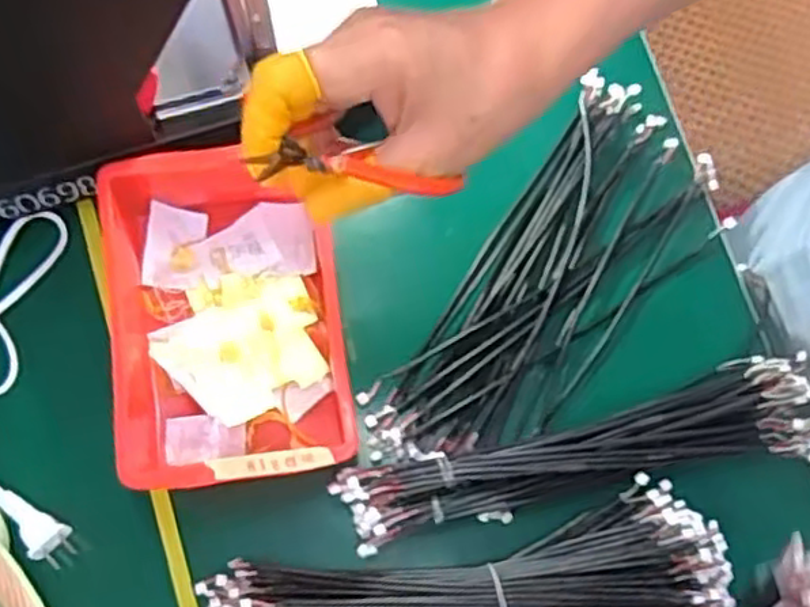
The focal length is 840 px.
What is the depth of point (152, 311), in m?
0.47
